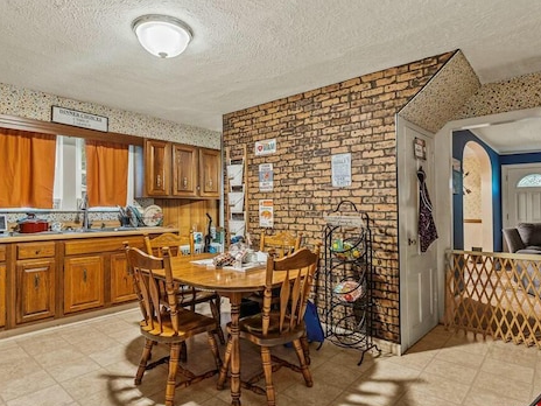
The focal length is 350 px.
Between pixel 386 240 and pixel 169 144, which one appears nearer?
pixel 386 240

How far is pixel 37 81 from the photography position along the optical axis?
3.33 m

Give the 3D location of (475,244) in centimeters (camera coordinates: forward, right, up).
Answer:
(747, 417, -87)

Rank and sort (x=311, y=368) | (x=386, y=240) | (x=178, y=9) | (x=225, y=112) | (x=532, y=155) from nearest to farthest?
1. (x=178, y=9)
2. (x=311, y=368)
3. (x=386, y=240)
4. (x=225, y=112)
5. (x=532, y=155)

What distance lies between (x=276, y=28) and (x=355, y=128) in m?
1.21

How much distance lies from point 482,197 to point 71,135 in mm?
7247

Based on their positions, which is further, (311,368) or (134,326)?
(134,326)

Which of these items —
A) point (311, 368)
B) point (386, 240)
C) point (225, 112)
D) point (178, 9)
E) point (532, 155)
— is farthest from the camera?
point (532, 155)

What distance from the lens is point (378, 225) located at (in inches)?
123

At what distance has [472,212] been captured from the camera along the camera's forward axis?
7.54m

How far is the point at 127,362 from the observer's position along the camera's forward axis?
8.67 feet

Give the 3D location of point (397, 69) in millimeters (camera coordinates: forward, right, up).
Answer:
(3081, 1046, 1108)

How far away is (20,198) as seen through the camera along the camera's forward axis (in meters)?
3.63

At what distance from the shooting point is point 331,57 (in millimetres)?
2925

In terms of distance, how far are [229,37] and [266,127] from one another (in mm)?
1520

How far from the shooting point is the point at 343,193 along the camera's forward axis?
3.38 meters

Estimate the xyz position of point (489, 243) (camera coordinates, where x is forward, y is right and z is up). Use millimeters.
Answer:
(6988, 4155, -788)

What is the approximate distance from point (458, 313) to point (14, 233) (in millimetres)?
4548

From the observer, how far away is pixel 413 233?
3225 millimetres

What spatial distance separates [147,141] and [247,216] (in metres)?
1.63

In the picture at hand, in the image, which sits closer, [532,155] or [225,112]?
[225,112]

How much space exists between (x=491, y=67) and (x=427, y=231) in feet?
4.81

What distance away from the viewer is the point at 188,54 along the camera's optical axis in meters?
2.84
